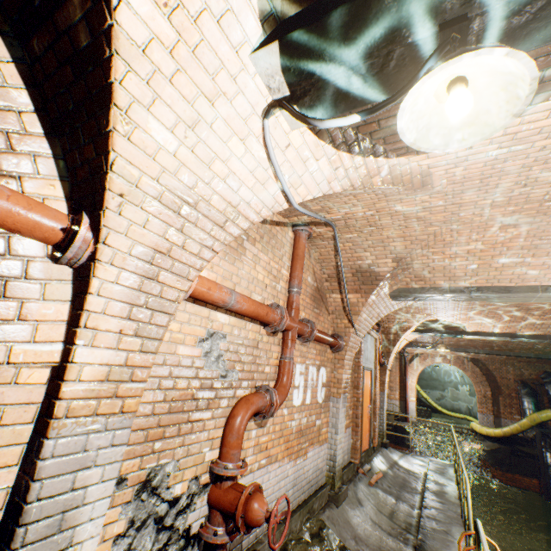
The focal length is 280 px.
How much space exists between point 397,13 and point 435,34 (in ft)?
0.72

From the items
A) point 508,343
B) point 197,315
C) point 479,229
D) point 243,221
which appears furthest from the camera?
point 508,343

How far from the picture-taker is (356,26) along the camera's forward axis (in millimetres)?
1341

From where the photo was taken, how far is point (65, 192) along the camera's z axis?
155 centimetres

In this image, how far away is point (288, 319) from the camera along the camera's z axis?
352 centimetres

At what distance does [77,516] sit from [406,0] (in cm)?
303

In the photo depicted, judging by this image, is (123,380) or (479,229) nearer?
(123,380)

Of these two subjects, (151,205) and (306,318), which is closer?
(151,205)

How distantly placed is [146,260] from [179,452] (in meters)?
1.68

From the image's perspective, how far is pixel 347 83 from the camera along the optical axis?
1.61 meters

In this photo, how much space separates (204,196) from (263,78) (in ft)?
2.63

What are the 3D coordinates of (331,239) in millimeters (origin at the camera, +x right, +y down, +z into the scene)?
(940, -596, 4594)

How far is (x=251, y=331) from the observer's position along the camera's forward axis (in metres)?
3.30

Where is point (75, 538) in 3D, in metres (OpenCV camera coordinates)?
(-1.08, 1.42, 1.48)

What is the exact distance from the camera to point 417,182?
9.61ft

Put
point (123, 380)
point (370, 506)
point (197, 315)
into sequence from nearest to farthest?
point (123, 380)
point (197, 315)
point (370, 506)

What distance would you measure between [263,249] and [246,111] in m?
1.98

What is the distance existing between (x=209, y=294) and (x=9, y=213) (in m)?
1.40

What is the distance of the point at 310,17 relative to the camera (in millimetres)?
1368

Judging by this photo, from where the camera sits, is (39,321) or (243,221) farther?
(243,221)

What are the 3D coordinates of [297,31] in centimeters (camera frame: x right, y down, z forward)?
(11, -124, 139)

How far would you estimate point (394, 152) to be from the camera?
2500mm

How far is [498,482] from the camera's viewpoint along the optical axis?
12.6 metres
